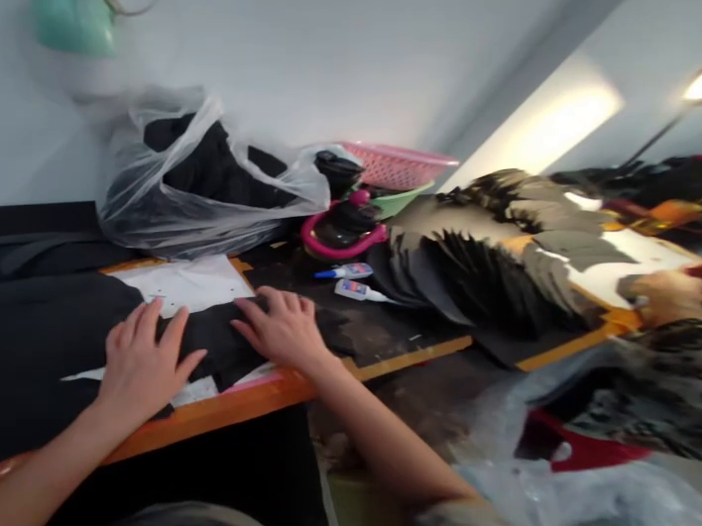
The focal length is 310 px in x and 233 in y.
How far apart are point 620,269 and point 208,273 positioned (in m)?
1.057

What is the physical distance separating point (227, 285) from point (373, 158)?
44.8 cm

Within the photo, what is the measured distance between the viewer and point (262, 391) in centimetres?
37.1

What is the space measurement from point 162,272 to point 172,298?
0.076 metres

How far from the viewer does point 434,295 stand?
61.1 centimetres

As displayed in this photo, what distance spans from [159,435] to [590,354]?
850 millimetres

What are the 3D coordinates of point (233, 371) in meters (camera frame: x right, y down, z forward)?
(-0.142, 0.185, 0.364)

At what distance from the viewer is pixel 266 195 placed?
524mm

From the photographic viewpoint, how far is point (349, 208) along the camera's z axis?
1.907ft

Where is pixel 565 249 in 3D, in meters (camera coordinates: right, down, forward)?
(0.517, -0.035, 1.091)

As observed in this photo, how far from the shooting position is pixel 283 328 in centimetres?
37.5

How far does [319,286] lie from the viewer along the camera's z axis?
579 mm

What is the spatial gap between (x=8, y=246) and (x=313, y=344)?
19.28 inches

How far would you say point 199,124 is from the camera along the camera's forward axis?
1.064 feet

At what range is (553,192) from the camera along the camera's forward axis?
123.2cm

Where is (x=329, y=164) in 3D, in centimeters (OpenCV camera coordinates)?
(-4.3, -21.8, 57.7)

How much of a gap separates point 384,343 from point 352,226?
0.260 m

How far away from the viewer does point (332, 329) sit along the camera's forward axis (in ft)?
1.616
